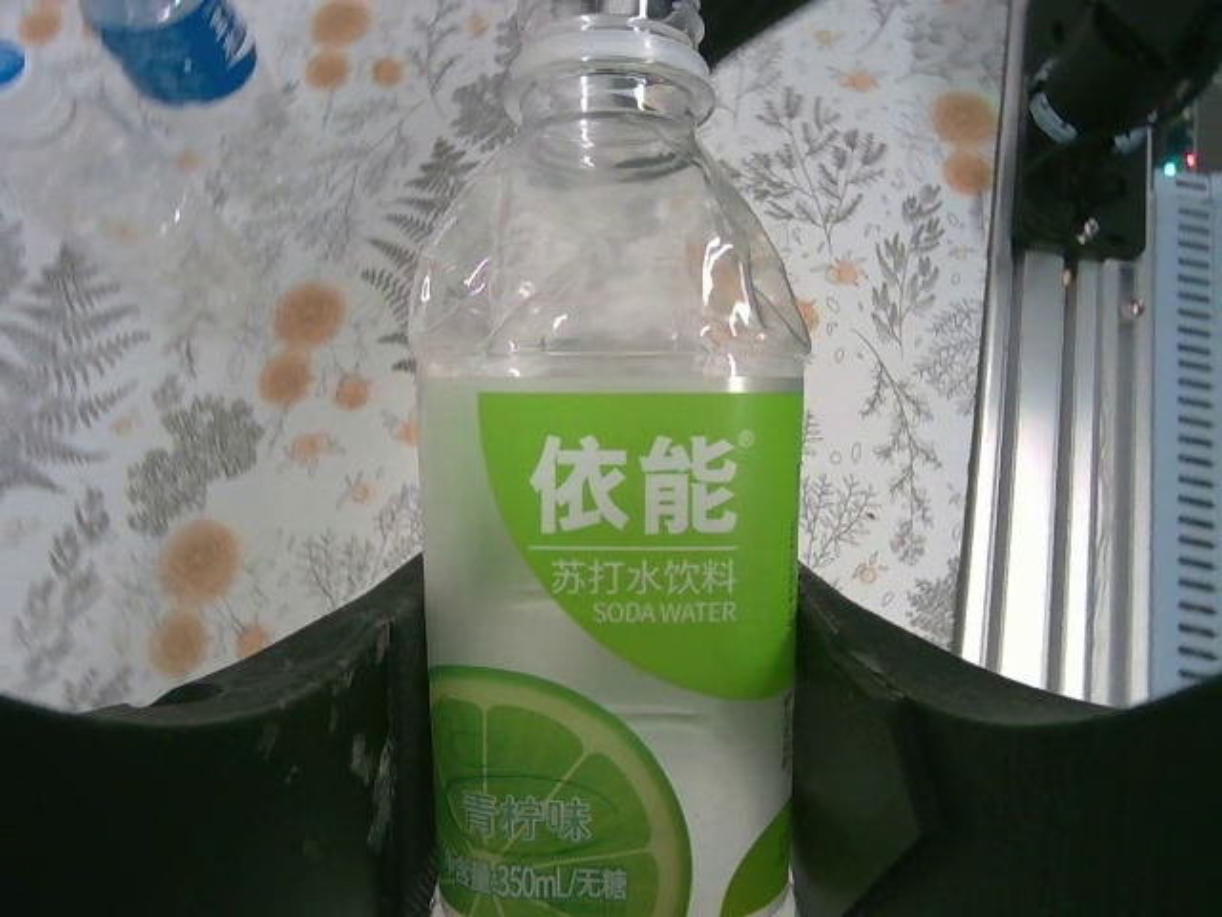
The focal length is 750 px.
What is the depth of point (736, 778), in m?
0.097
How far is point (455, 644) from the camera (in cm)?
9.9
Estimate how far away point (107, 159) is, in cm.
31.7
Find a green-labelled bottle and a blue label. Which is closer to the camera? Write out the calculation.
Green-labelled bottle: pixel (611, 554), depth ~ 9.3 cm
Blue label: pixel (182, 39), depth ~ 35.0 cm
Comparison: 9.3 < 35.0
Answer: green-labelled bottle
